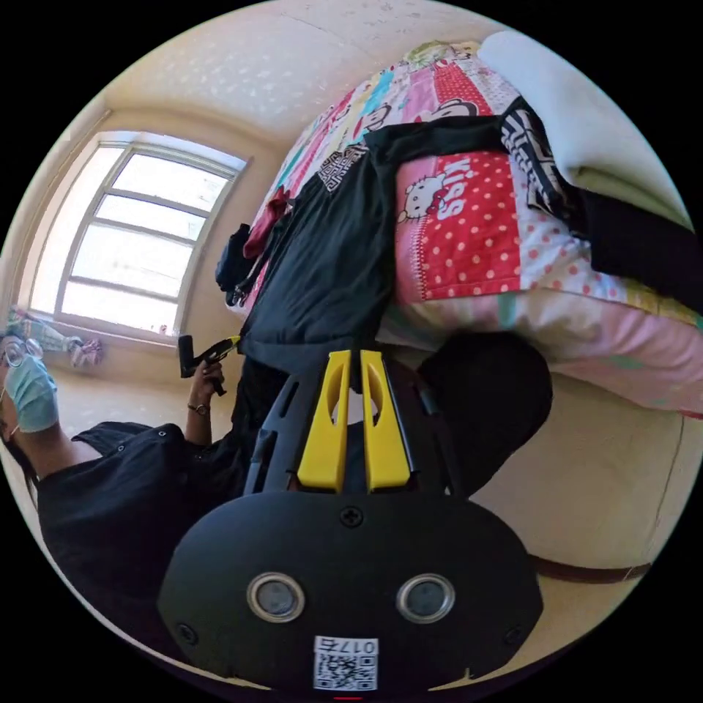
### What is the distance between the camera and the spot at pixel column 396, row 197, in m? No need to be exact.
Close to 0.22 meters.

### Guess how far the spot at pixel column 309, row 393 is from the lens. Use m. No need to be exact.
The depth is 0.09 meters.

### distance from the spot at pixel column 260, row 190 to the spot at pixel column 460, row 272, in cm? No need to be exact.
Straight line: 186 centimeters.

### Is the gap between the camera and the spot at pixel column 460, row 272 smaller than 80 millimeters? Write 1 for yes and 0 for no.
0

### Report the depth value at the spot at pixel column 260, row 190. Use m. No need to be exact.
Depth: 1.23 meters.

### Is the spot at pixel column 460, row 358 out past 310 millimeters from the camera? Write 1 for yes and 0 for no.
0

